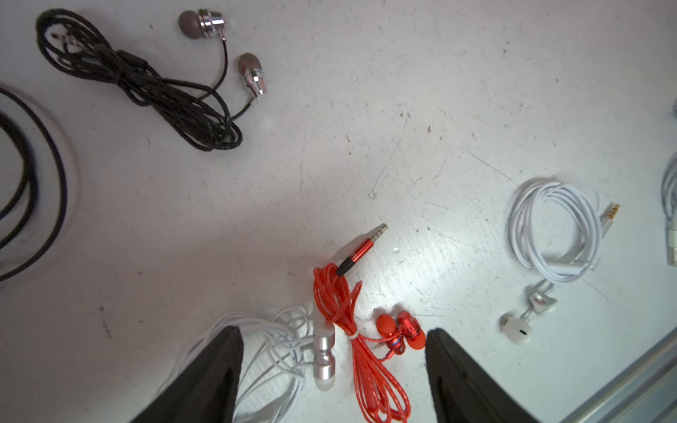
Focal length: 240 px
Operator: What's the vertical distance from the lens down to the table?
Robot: The camera is at 14.4cm.
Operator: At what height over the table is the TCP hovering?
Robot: The drop is 5.0cm.
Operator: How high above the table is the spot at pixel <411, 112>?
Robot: Its height is 0.0cm.
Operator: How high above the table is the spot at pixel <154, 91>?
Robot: Its height is 1.7cm.
